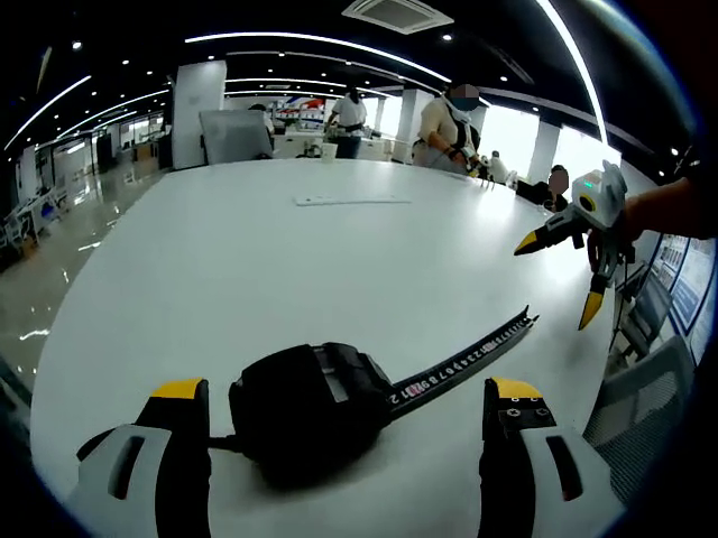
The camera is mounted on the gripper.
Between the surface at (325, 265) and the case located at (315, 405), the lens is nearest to the case located at (315, 405).
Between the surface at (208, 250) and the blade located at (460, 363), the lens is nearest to the blade located at (460, 363).
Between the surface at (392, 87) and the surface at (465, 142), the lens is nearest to the surface at (465, 142).
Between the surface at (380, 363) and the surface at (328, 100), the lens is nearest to the surface at (380, 363).
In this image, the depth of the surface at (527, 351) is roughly 22.3 cm.
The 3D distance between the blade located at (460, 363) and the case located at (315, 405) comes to 16.0 cm.
